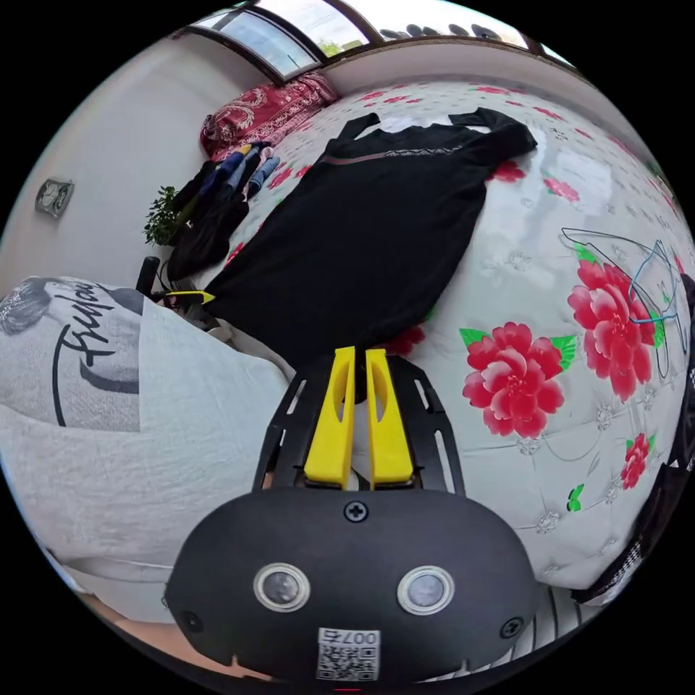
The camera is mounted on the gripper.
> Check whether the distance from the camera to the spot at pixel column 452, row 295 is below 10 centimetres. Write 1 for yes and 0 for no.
0
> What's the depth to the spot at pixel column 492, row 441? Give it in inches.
6.4
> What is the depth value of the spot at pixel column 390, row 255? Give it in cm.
25.5
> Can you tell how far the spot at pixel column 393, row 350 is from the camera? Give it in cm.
23.6
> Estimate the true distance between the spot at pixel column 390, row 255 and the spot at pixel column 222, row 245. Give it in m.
0.595
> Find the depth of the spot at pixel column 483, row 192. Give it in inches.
8.3
